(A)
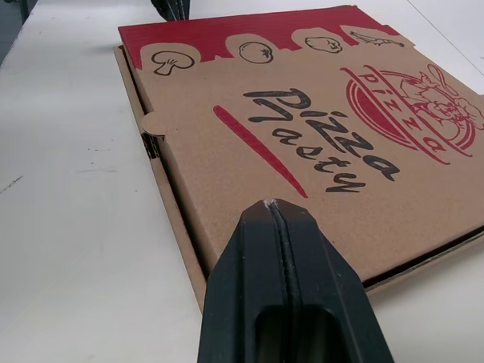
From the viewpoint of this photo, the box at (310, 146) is 13.3 centimetres away.
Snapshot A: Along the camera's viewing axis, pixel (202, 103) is 14.2 centimetres out.
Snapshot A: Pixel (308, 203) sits 11.4 centimetres from the camera.
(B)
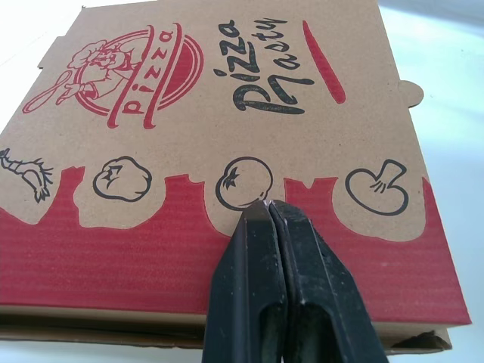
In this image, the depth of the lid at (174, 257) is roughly 9.5 centimetres.
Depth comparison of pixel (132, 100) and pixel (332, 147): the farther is pixel (132, 100).
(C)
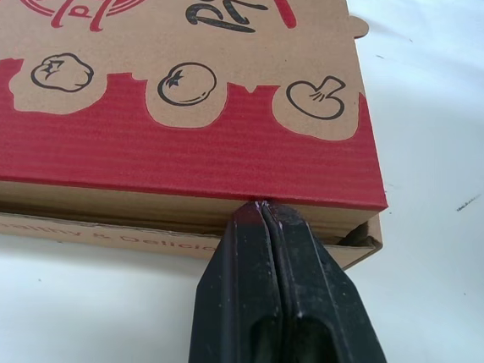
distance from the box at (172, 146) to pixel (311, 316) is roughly 6.5 centimetres
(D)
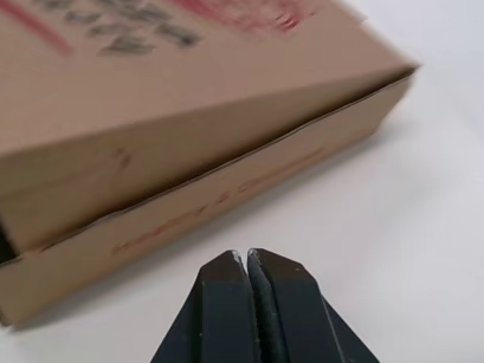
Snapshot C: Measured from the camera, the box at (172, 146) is 10.2 centimetres away.
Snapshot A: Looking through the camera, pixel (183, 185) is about 11.5 centimetres away.
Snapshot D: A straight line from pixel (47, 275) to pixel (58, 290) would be 1.3 centimetres long.
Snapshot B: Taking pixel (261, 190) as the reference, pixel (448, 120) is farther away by 12.1 centimetres.
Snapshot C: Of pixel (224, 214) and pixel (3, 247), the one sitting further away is pixel (3, 247).
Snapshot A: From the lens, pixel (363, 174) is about 12.7 centimetres away.
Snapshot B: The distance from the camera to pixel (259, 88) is 13.6 centimetres.
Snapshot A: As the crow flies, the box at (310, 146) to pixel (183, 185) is 5.6 centimetres.
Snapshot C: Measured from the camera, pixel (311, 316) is 5.7 centimetres away.
